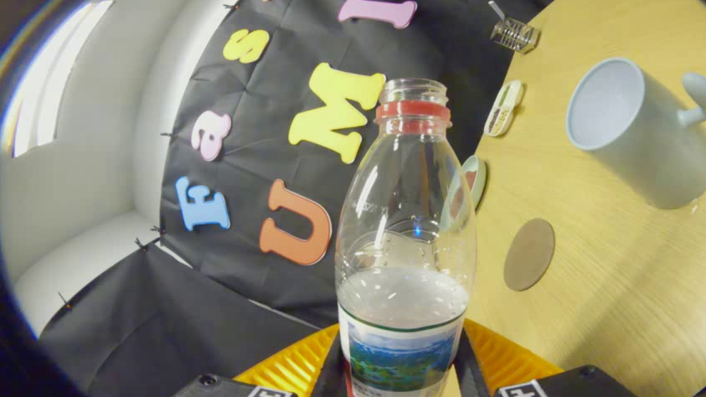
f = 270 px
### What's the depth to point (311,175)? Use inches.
The depth is 35.7 in.

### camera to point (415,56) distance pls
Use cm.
Around 70.9 cm.

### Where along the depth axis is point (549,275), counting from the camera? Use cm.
Point (549,275) sits about 22.4 cm away.

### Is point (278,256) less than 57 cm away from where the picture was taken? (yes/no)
No.

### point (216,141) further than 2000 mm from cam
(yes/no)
No.

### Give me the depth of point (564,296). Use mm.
About 183 mm from the camera.

